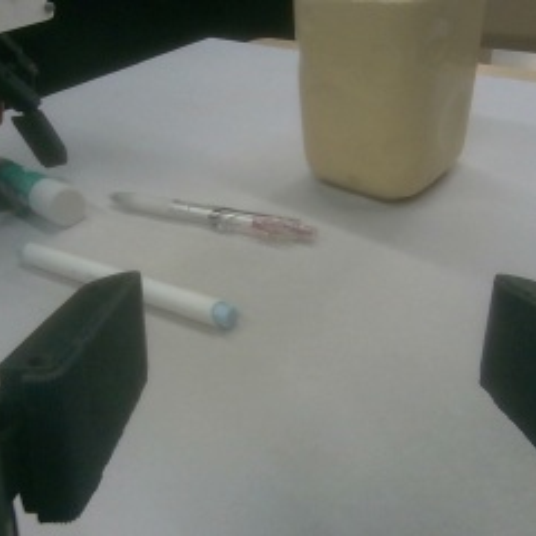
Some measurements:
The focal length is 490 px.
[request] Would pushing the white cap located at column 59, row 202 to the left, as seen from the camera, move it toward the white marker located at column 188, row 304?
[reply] no
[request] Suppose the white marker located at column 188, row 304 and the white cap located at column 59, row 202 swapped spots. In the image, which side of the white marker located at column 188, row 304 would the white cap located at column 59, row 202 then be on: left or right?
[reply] right
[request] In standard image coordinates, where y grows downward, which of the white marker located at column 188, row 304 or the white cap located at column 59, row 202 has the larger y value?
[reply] the white marker
